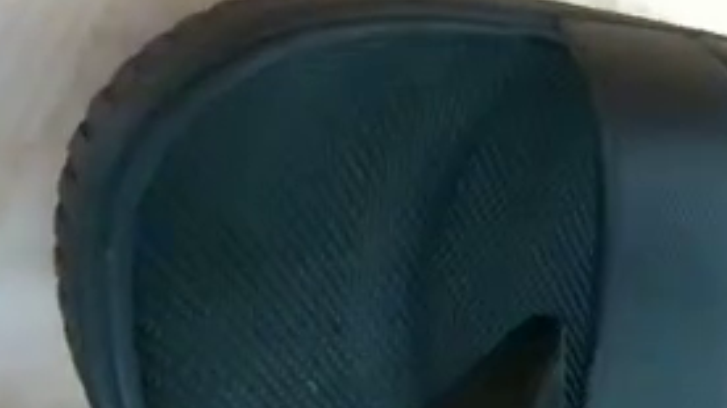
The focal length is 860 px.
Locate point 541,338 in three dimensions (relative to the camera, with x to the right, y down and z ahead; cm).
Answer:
(2.0, 1.5, 9.3)

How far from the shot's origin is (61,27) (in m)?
0.124

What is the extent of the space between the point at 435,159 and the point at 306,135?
0.018 meters

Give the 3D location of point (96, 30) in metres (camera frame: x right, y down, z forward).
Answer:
(-0.035, -0.024, 0.126)

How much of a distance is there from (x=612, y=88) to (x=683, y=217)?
0.069 feet

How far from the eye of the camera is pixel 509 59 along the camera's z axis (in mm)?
121

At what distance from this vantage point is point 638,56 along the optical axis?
12.1 centimetres

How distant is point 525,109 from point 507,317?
0.030 metres

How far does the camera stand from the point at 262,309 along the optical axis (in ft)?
0.393

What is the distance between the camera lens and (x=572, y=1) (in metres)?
0.153

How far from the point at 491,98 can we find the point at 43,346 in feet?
0.249

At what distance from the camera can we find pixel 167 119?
0.113 meters

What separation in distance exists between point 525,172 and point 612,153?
0.044 ft

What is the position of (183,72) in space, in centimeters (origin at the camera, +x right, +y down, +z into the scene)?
(-2.2, -1.7, 11.5)

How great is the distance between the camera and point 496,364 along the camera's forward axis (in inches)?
3.35

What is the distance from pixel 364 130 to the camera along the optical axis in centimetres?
12.0

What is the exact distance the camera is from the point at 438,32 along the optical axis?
0.120 metres

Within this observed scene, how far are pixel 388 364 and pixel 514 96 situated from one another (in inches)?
1.68
